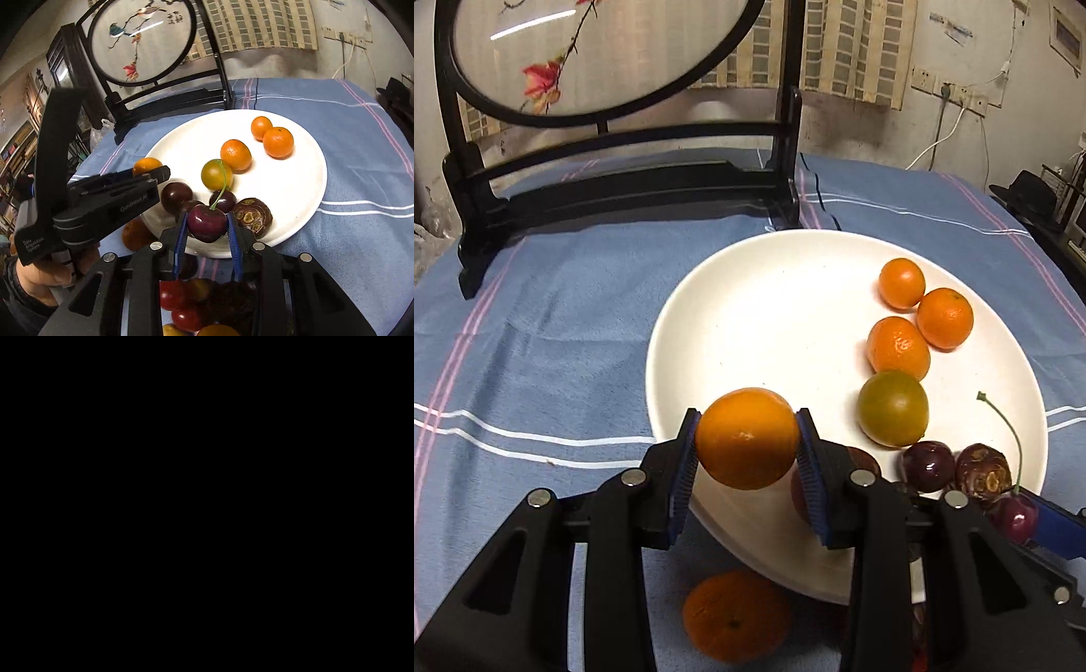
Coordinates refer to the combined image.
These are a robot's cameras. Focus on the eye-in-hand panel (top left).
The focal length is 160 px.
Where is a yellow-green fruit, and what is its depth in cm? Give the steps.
Pixel: (215, 174)
Opposite edges: (200, 175), (232, 174)
Span in the image = √((232 - 200)² + (175 - 174)²) = 32 px
Physical span ≈ 3.7 cm
Distance = focal length × physical span / span in the image = 160 × 3.7 / 32 = 18.5 cm
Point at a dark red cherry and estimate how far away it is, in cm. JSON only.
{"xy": [207, 226], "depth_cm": 10.5}
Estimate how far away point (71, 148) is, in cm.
189.9
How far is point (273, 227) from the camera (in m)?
0.14
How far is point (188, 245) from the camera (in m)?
0.14
